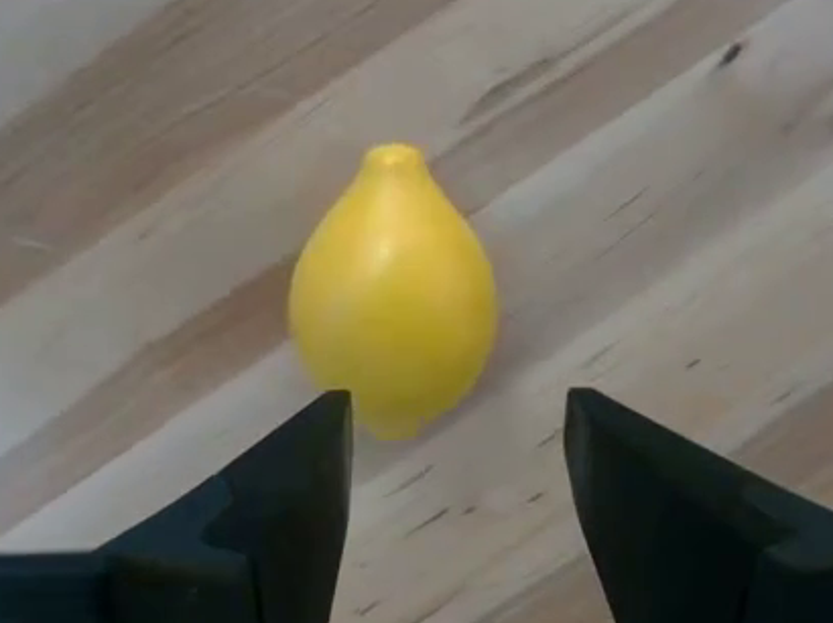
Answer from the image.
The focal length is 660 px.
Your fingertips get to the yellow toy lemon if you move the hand 0.01 metres to the left, 0.01 metres up and 0.03 metres forward.
